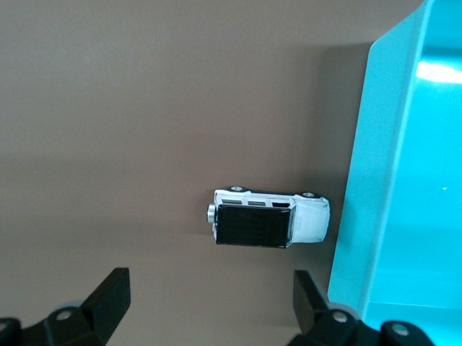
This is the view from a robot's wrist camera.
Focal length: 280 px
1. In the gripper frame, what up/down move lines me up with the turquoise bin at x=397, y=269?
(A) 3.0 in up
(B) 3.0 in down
B
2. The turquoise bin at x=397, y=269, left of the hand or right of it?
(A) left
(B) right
B
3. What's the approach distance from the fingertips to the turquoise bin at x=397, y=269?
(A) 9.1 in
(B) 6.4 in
B
